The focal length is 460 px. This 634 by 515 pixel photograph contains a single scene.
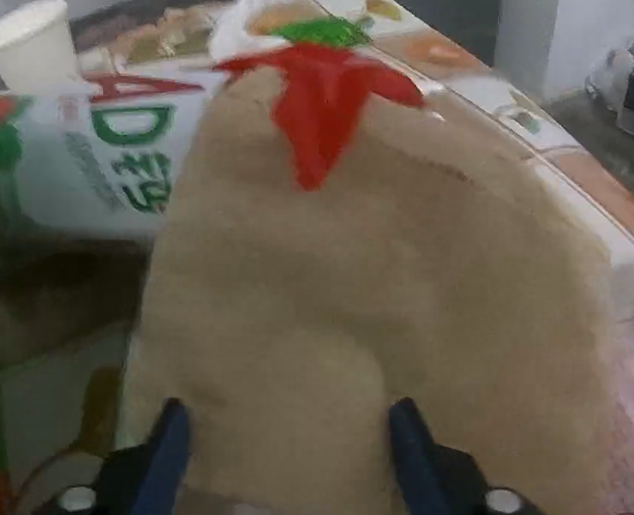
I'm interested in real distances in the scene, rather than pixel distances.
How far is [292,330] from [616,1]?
161.6cm

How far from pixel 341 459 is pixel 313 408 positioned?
0.01 metres

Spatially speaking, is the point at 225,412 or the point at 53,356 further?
the point at 53,356

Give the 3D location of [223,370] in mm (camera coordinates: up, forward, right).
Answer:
(-28, 111, -23)

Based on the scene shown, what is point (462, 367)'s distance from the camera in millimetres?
108

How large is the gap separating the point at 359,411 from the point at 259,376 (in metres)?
0.03

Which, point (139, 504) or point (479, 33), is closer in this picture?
point (139, 504)

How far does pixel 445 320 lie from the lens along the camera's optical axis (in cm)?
11.0

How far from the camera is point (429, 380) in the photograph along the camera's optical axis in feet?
0.35

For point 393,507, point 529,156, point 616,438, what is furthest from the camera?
point 529,156

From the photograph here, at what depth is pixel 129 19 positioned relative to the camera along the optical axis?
0.63 meters

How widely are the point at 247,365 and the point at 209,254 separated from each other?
29 mm

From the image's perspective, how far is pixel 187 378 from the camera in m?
0.11

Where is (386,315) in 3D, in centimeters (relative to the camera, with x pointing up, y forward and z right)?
(-1.4, 11.1, 1.7)

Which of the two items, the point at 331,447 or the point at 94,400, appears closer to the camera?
the point at 331,447

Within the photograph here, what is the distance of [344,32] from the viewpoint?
329 millimetres

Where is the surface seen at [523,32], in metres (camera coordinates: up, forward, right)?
(0.658, 1.130, 0.601)

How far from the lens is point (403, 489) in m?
0.09

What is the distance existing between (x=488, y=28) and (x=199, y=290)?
1246 mm

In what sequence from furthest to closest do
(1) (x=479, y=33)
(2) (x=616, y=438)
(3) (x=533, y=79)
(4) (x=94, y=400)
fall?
(3) (x=533, y=79) → (1) (x=479, y=33) → (4) (x=94, y=400) → (2) (x=616, y=438)

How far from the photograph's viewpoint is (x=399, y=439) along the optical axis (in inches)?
3.85

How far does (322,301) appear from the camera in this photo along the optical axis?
111 mm
